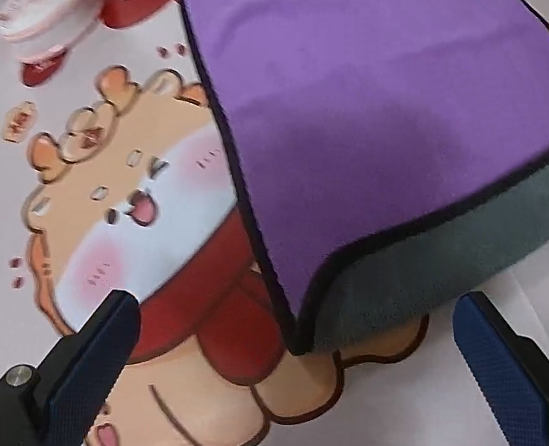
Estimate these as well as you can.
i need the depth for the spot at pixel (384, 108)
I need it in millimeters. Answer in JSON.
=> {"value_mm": 225}
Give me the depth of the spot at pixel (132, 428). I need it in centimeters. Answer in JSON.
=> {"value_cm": 18.0}
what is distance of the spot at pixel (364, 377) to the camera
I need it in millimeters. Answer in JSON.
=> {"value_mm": 179}
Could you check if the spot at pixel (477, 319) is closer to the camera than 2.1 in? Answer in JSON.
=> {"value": false}
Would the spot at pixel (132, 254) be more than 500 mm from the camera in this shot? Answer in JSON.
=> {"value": false}
